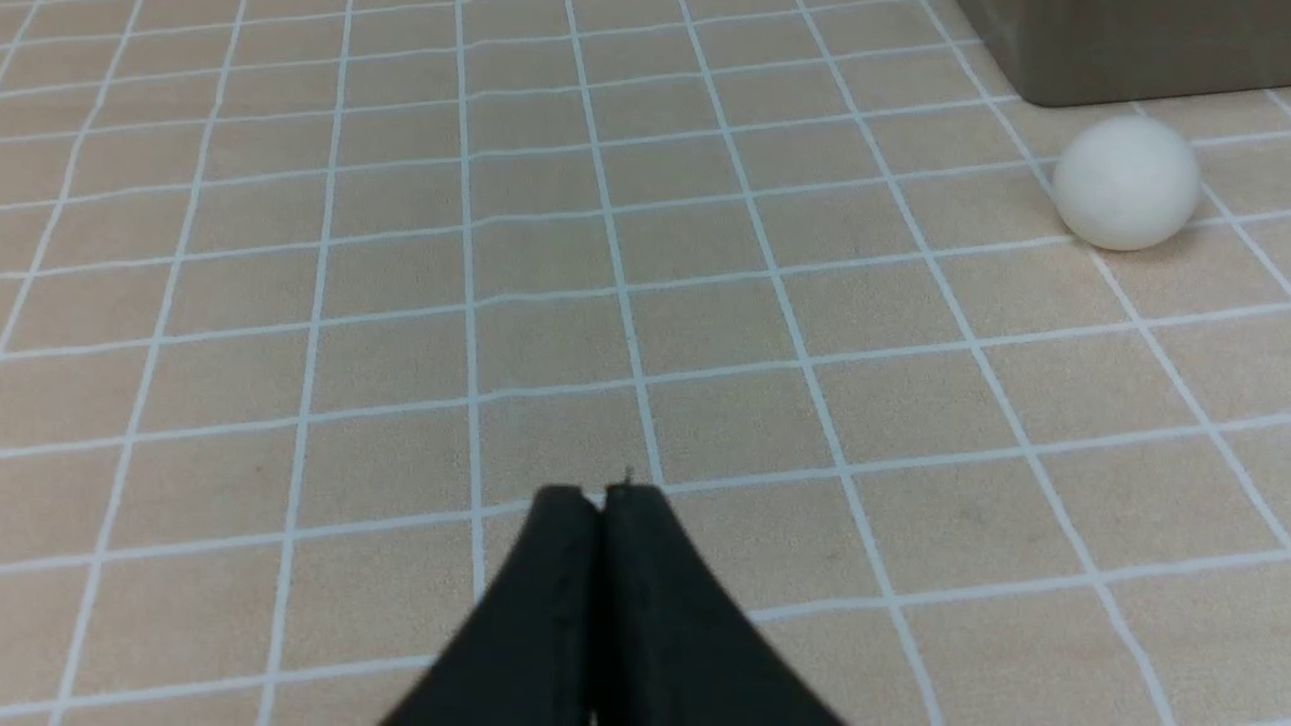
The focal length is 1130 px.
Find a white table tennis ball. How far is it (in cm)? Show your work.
Location: (1130, 167)
Edges: (1127, 115), (1127, 249)
Size in the image = 249 - 115 = 134 px
Physical size: about 4.0 cm
Depth = focal length * physical size / size in the image = 1130 * 4.0 / 134 = 33.7 cm
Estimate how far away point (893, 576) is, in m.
0.269
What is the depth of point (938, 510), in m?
0.282
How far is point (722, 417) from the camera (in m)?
0.308
